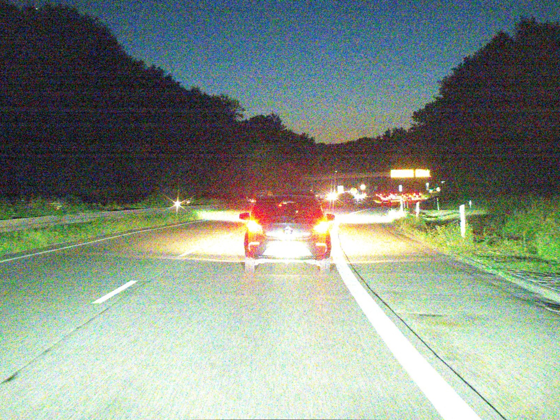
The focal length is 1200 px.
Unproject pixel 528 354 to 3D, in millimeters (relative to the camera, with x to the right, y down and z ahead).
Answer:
(2414, 1400, 11679)

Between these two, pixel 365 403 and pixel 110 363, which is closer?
pixel 365 403

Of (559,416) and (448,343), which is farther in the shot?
(448,343)

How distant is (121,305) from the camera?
15.8 meters

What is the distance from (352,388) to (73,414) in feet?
7.73

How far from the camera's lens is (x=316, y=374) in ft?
33.2

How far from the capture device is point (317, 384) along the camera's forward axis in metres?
9.64

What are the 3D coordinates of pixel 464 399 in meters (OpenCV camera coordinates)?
(1.39, 1.42, 9.04)

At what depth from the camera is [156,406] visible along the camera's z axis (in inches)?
337

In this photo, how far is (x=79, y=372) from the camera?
10.1 m

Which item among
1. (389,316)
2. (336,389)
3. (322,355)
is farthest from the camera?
(389,316)

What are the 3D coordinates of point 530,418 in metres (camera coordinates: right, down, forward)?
(1.75, 1.45, 8.39)

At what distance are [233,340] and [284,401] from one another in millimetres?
3859

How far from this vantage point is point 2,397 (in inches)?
347

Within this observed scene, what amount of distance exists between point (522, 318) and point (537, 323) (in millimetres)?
455

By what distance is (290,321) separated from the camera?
14345 millimetres

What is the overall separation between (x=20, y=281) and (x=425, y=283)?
6.87 metres

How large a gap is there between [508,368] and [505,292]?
8664 mm

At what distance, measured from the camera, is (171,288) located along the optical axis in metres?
18.7

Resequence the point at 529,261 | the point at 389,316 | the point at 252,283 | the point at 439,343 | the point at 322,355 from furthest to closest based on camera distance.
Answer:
the point at 529,261
the point at 252,283
the point at 389,316
the point at 439,343
the point at 322,355

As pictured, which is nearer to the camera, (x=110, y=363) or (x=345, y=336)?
(x=110, y=363)

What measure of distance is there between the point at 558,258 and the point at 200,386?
61.4 ft

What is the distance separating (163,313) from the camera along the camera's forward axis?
15.0 metres
